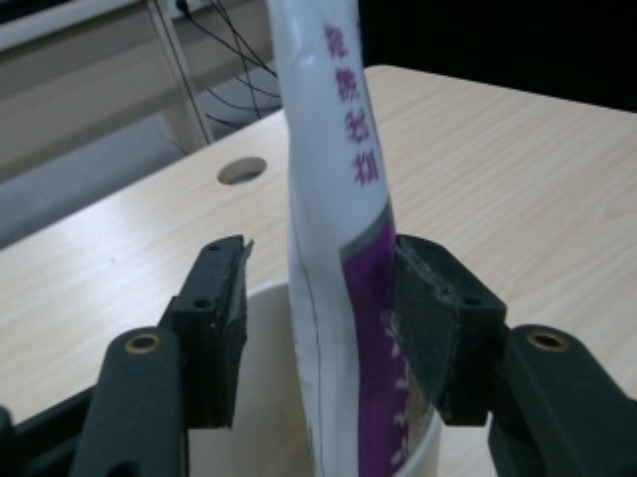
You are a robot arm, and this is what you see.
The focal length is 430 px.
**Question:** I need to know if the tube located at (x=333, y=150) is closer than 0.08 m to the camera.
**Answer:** Nope.

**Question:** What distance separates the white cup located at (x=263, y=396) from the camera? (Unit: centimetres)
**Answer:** Roughly 16.3 cm.

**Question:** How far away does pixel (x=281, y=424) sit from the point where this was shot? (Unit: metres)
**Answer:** The camera is 0.172 m from pixel (x=281, y=424).

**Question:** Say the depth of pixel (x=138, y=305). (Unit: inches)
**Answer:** It's 11.6 in away.

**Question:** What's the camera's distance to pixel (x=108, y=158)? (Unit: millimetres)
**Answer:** Looks like 1808 mm.

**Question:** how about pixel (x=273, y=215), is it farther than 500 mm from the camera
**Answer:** Nope.

